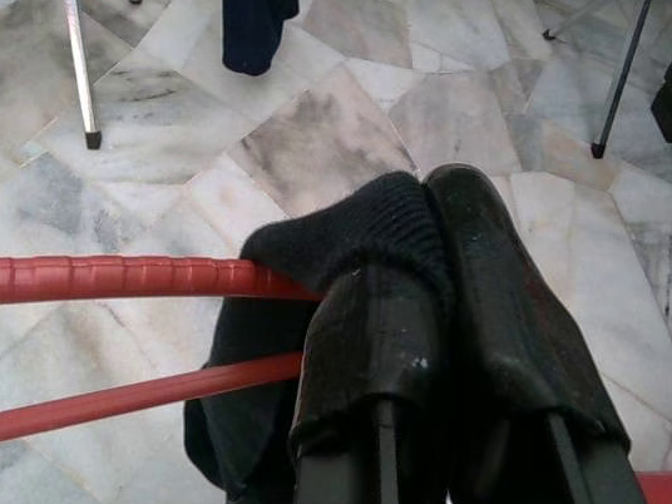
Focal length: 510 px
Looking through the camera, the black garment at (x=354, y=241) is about 0.069 meters away.
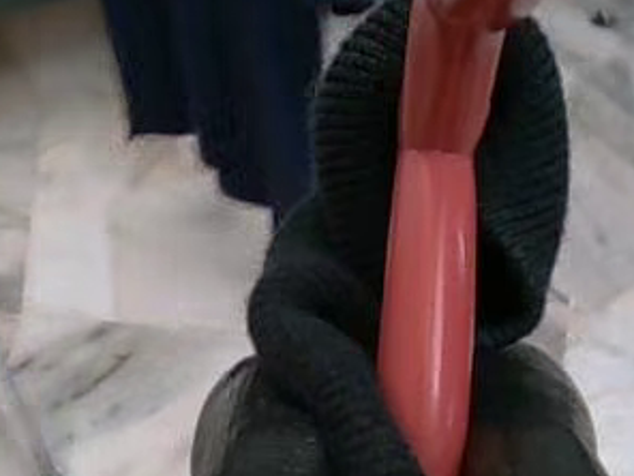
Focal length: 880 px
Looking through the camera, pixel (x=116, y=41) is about 0.901 meters away.
